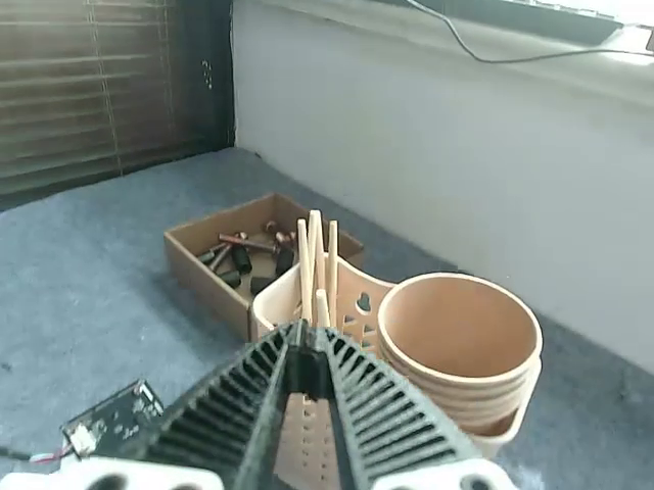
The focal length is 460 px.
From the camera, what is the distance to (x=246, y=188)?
0.681 metres

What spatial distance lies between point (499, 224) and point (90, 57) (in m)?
0.537

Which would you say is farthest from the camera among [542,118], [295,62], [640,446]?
[295,62]

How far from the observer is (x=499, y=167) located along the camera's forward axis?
0.485 meters

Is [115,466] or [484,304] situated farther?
[484,304]

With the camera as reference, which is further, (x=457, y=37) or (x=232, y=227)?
(x=232, y=227)

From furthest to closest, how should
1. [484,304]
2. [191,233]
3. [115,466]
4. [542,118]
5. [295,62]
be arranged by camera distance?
[295,62] → [191,233] → [542,118] → [484,304] → [115,466]

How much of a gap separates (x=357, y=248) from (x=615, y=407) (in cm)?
28.5

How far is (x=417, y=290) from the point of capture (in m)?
0.245

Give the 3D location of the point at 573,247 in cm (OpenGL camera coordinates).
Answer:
(23.4, -0.2, -46.0)

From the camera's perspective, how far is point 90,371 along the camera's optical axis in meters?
0.393

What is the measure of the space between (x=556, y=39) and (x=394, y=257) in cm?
28.9

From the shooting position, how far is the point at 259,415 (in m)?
0.092

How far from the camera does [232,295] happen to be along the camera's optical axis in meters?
0.413

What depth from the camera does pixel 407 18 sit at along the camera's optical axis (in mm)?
477

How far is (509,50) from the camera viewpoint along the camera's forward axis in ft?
1.369

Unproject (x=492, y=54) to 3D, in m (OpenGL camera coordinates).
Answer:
(0.143, 0.179, -0.432)

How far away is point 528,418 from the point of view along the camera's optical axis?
15.71 inches

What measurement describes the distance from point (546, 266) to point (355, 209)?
0.271 meters

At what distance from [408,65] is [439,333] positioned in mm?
359

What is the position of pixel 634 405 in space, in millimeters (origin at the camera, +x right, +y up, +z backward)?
(269, -146, -421)

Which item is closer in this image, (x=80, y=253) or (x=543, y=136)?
(x=543, y=136)

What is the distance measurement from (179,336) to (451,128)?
1.165 ft
